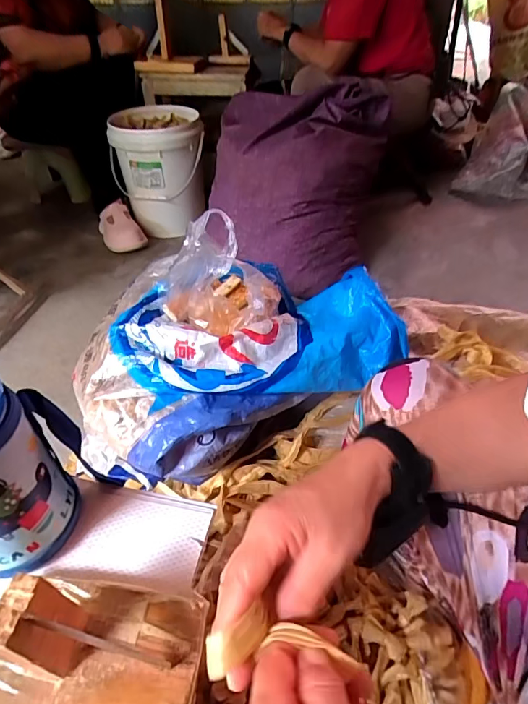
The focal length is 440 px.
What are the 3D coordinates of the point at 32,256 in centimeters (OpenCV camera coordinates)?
(-75.5, -31.3, 143.6)

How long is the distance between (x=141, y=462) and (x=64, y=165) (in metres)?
1.352

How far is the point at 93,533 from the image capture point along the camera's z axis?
37.3 cm

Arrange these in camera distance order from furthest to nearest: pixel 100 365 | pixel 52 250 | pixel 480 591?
pixel 52 250, pixel 100 365, pixel 480 591

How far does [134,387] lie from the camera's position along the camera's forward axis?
0.668 m

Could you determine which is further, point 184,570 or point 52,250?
point 52,250

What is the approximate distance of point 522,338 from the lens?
3.197 feet

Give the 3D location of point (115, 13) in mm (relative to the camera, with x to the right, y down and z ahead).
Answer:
(-659, -1503, 1951)

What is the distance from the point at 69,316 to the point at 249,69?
0.974 metres

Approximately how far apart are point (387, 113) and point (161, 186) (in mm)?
674

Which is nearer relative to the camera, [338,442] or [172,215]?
[338,442]

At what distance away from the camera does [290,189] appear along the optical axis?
1092mm

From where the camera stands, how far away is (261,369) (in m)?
0.692

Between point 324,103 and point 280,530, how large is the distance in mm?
1129

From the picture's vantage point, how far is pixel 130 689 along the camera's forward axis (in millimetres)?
276

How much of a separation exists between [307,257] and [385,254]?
36.8 centimetres

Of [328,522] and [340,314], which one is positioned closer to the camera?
[328,522]

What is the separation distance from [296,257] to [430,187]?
892mm

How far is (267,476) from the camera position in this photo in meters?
0.774

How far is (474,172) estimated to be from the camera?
179.1cm

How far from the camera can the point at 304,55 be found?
4.103 ft

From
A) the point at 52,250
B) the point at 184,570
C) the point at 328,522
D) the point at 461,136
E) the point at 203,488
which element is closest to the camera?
the point at 328,522

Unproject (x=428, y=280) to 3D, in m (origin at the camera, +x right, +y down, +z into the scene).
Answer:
(0.482, -0.209, 1.287)
